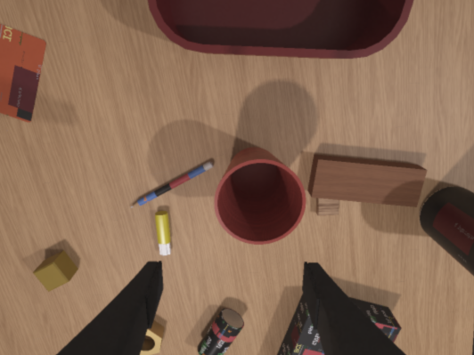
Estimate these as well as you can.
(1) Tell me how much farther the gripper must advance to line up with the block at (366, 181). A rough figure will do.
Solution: 21 centimeters
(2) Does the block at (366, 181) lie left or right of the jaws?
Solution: right
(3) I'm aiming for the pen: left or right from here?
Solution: left
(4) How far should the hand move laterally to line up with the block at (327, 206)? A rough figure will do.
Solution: right by 10 centimeters
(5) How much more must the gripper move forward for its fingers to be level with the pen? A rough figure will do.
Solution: 22 centimeters
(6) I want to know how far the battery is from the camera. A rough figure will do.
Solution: 43 centimeters
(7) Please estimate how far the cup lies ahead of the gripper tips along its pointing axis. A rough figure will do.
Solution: 21 centimeters
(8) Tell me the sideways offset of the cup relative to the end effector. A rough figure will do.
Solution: right by 3 centimeters
